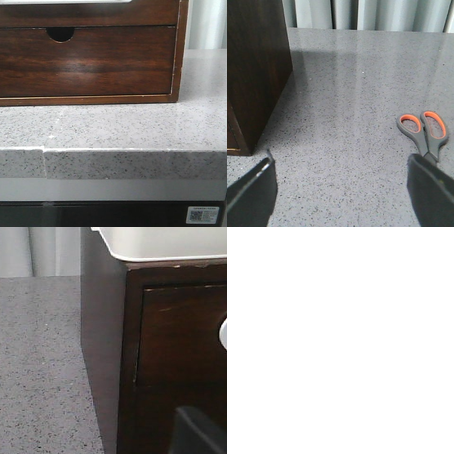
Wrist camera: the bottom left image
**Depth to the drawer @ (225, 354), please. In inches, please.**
11.7in

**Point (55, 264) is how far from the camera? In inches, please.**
30.5in

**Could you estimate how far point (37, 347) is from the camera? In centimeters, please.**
55.5cm

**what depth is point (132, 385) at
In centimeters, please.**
29.5cm

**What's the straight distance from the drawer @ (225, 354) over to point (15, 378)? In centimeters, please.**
28.3cm

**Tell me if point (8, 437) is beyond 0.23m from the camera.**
yep

